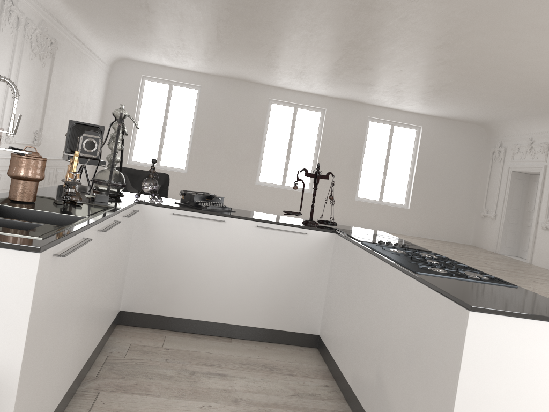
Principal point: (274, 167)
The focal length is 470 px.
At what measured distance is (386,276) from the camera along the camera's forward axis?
8.06ft

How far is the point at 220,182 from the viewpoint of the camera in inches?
556

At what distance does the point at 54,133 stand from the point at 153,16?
3.30 meters

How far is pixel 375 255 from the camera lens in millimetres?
2655

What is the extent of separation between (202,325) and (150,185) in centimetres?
108

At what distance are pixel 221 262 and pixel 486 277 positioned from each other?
1.79 meters

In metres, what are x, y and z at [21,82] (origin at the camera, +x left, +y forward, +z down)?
(4.26, 7.99, -1.44)

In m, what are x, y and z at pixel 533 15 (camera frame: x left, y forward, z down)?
(-3.38, 6.18, -1.99)

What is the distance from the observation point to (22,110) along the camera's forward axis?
819 centimetres

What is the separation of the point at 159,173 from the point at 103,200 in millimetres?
4435

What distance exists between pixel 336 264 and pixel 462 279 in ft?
4.10

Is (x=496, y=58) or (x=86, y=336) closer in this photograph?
(x=86, y=336)

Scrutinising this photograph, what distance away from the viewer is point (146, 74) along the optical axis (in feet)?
45.4

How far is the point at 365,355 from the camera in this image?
2553mm

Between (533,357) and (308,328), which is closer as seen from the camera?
(533,357)

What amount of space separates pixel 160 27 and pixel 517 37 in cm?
663

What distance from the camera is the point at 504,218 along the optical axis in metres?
13.7

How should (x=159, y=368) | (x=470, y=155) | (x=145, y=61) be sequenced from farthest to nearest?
(x=470, y=155)
(x=145, y=61)
(x=159, y=368)

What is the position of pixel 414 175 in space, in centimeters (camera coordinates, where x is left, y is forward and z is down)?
(-440, 1488, 24)

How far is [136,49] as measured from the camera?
12.2 meters

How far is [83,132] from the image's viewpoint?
6.71 meters

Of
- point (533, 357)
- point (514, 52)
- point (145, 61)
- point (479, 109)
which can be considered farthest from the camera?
point (145, 61)

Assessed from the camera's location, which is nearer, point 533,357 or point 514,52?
point 533,357
